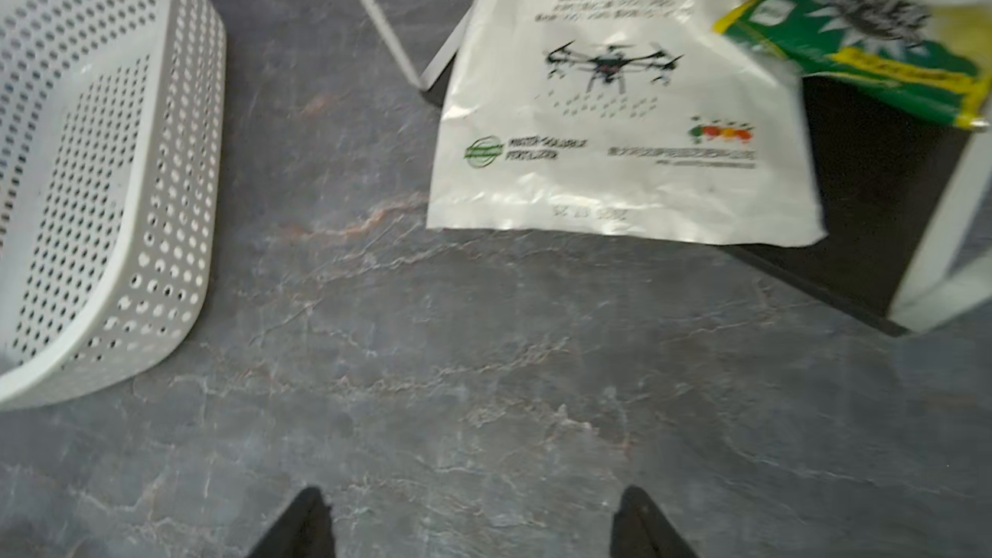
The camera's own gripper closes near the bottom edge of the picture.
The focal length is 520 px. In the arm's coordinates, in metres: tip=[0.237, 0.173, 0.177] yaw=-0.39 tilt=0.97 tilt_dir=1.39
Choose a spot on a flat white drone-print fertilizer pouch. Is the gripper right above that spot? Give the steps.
Flat white drone-print fertilizer pouch: at (618, 83)
Where the gripper would land: (575, 514)
Gap right in the image ≈ 0.046 m
Gap up in the image ≈ 0.204 m
Image right, in the arm's axes = (cos(yaw), sin(yaw)) = (cos(-0.39), sin(-0.39)) = (0.925, -0.380)
Image up, in the arm's axes = (-sin(yaw), cos(yaw)) = (0.380, 0.925)
Move = gap right * image right + gap up * image up = 0.046 * (0.925, -0.380) + 0.204 * (0.380, 0.925) = (0.120, 0.171) m
Target = tip + move = (0.237, 0.173) + (0.120, 0.171) = (0.357, 0.344) m
Length of the move = sqrt(0.120^2 + 0.171^2) = 0.209 m
Lined up (within 0.02 m)? 0.209 >= 0.02, so no
